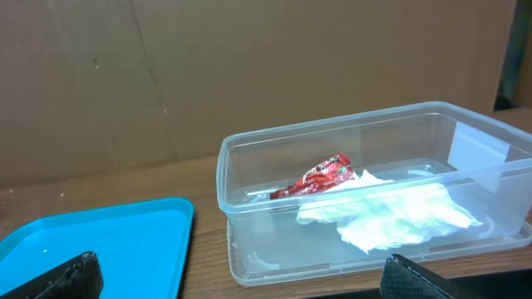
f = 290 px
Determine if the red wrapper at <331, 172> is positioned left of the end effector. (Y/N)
N

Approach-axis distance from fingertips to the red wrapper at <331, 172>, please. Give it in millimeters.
298 millimeters

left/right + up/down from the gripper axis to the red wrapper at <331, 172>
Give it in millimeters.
right 127 millimeters, down 115 millimeters

